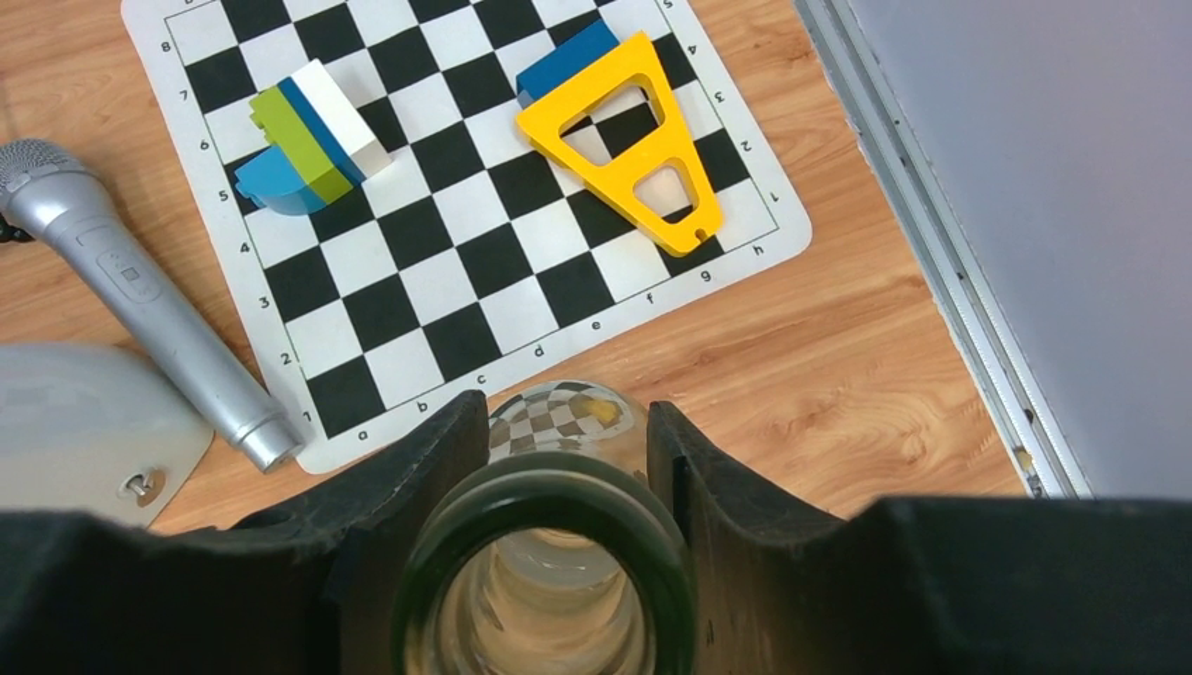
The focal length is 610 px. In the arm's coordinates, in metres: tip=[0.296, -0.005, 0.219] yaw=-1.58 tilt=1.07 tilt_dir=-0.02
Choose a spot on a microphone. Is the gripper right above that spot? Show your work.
Microphone: pixel (55, 203)
Where the gripper would land: (575, 431)
Offset right in the picture ≈ -0.284 m
Offset up in the picture ≈ 0.122 m
Picture right, in the arm's axes = (cos(yaw), sin(yaw)) = (cos(-1.58), sin(-1.58)) = (-0.009, -1.000)
Picture up, in the arm's axes = (-sin(yaw), cos(yaw)) = (1.000, -0.009)
Move = offset right × picture right + offset up × picture up = -0.284 × (-0.009, -1.000) + 0.122 × (1.000, -0.009) = (0.125, 0.283) m
Target = tip + move = (0.296, -0.005) + (0.125, 0.283) = (0.421, 0.278) m
Length of the move = √(0.125² + 0.283²) = 0.309 m
Lined up (within 0.02 m)? 0.309 ≥ 0.02, so no
